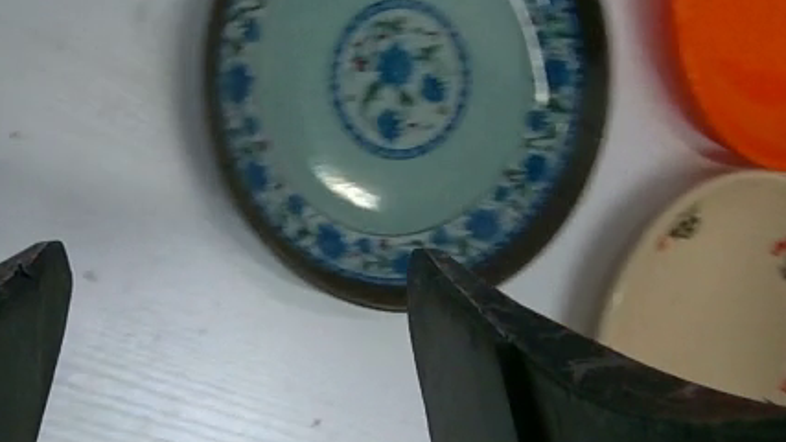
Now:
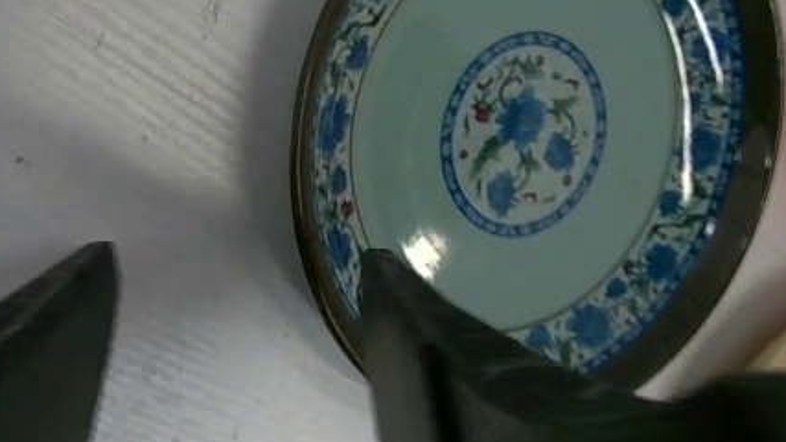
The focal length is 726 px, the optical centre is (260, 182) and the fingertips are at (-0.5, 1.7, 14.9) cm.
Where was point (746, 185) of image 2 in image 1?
[593, 98]
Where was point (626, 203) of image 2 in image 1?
[498, 123]
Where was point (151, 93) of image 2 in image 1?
[102, 78]
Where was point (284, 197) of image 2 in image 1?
[212, 144]
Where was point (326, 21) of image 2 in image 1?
[215, 10]
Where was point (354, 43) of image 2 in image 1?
[246, 22]
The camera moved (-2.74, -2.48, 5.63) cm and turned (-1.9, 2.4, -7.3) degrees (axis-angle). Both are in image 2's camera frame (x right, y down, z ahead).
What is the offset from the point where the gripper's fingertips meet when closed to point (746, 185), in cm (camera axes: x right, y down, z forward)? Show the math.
Same point in image 1: (593, 98)
Lens distortion: small
Without the rotation = (593, 98) rotated by (1.9, -2.4, 7.3) degrees = (567, 116)
Shift in x = 567 − 746 = -179 px
Pixels from centre = 567 − 260 = 307 px
Depth = (focal length × move right − pixels from centre × move ahead) / shift = (726 × (-2.74) − 307 × 5.63) / (-179) = (-1989.24 − 1728.41) / (-179) = -3717.65 / (-179) = 20.8 cm
Right of the camera ≈ 14.1 cm
Down from the camera ≈ 0.1 cm
From the fingertips = (right, down, depth) − fingertips = (14.1, 0.1, 20.8) − (-0.5, 1.7, 14.9) = (14.6, -1.6, 5.9) cm
Between the fingers? no
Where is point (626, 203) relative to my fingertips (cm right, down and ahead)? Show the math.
Same point in image 1: (498, 123)
Lens distortion: small
Without the rotation = (498, 123) rotated by (1.9, -2.4, 7.3) degrees = (472, 128)
Shift in x = 472 − 626 = -154 px
Pixels from centre = 472 − 260 = 212 px
Depth = (focal length × move right − pixels from centre × move ahead) / shift = (726 × (-2.74) − 212 × 5.63) / (-154) = (-1989.24 − 1193.56) / (-154) = -3182.8 / (-154) = 20.7 cm
Right of the camera = (x − centre x) × depth / focal length = (626 − 260) × 20.7 / 726 = 10.4 cm
Down from the camera = (y − centre y) × depth / focal length = (203 − 182) × 20.7 / 726 = 0.6 cm
From the fingertips = (right, down, depth) − fingertips = (10.4, 0.6, 20.7) − (-0.5, 1.7, 14.9) = (10.9, -1.1, 5.8) cm
Between the fingers? no
